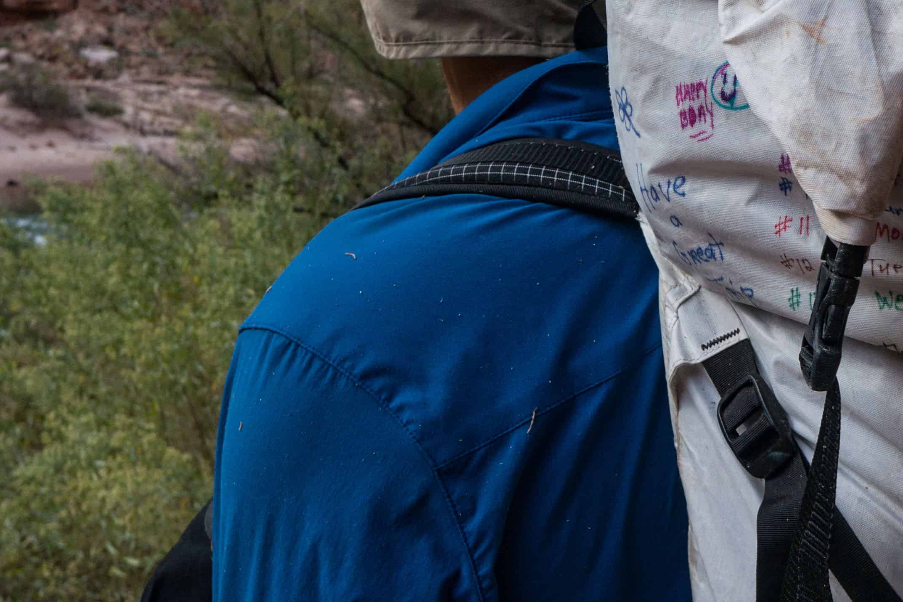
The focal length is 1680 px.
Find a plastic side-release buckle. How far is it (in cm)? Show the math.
Pixel: (831, 312)
Endpoints: (814, 389), (846, 244)
Apparent span = √((846 − 814)² + (389 − 244)²) = 148 px
Physical span ≈ 7.4 cm
Depth = focal length × physical span ÷ apparent span = 1680 × 7.4 ÷ 148 = 84.0 cm
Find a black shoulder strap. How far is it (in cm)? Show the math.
Pixel: (526, 176)
Endpoints: (357, 206), (627, 179)
Apparent span = √((627 − 357)² + (206 − 179)²) = 271 px
Physical span ≈ 17.3 cm
Depth = focal length × physical span ÷ apparent span = 1680 × 17.3 ÷ 271 = 107.2 cm
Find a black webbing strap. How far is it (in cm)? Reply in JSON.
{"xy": [767, 590], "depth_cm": 88.2}
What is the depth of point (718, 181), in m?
0.909
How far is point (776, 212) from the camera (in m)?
0.889
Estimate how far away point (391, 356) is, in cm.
97.2
